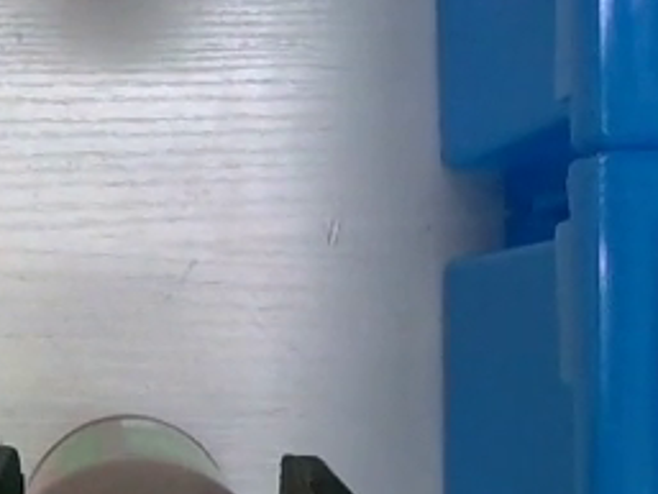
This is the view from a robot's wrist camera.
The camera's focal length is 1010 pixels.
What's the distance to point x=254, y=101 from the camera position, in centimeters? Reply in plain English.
From the look of it, point x=254, y=101 is 27.2cm from the camera.
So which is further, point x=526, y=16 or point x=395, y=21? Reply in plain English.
Between point x=526, y=16 and point x=395, y=21, the object deeper in the scene is point x=395, y=21.
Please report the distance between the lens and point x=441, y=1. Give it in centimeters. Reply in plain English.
Seen from the camera, point x=441, y=1 lies at a depth of 28.0cm.
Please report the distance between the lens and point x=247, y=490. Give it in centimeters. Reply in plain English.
From the viewpoint of this photo, point x=247, y=490 is 26.4cm away.
